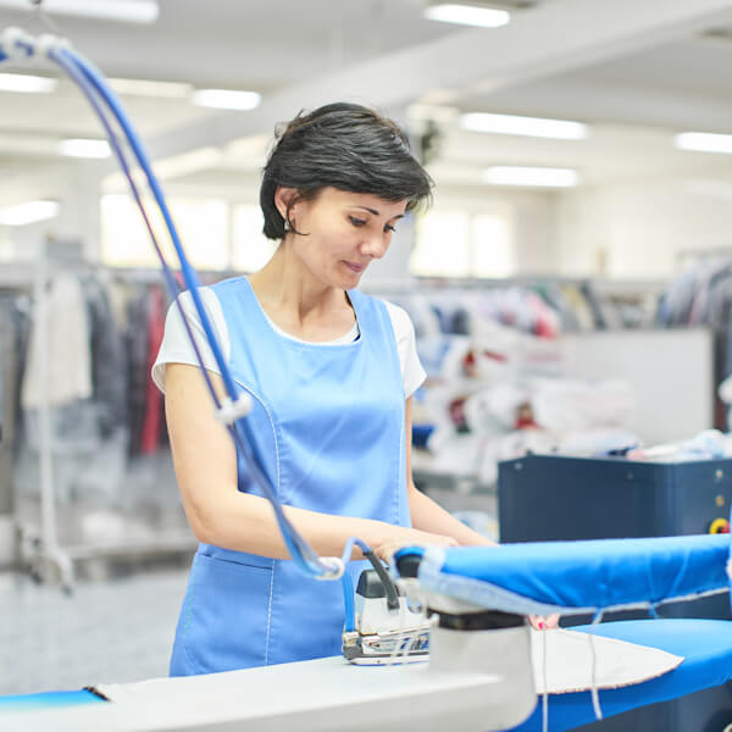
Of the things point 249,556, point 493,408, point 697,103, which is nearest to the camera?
point 249,556

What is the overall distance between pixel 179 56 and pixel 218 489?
6.66m

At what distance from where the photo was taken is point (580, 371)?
4379mm

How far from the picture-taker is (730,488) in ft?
6.10

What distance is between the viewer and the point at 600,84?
29.2ft

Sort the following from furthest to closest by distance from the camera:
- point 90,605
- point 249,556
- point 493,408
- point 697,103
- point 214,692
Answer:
point 697,103 > point 90,605 > point 493,408 > point 249,556 > point 214,692

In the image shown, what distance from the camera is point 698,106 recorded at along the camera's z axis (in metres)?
9.55

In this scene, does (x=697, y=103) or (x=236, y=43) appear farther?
(x=697, y=103)

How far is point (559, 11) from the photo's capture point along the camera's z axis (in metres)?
4.80

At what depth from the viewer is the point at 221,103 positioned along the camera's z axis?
8.87m

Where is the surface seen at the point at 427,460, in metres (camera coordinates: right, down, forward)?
(0.23, 0.35, 4.00)

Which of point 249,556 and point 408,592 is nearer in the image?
point 408,592

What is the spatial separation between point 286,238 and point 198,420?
31 centimetres

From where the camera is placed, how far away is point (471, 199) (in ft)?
49.3

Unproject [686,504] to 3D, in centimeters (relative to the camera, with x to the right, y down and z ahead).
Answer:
(53, 23, 179)

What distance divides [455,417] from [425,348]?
435mm

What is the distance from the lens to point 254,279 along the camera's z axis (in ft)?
4.85

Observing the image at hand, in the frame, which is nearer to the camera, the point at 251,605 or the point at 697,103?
the point at 251,605

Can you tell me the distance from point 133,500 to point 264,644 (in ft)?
14.6

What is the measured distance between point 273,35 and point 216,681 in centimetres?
693

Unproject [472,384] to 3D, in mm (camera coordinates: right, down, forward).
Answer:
(409, 72, 4137)

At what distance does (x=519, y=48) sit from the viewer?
16.6 ft

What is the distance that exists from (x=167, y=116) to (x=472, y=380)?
677cm
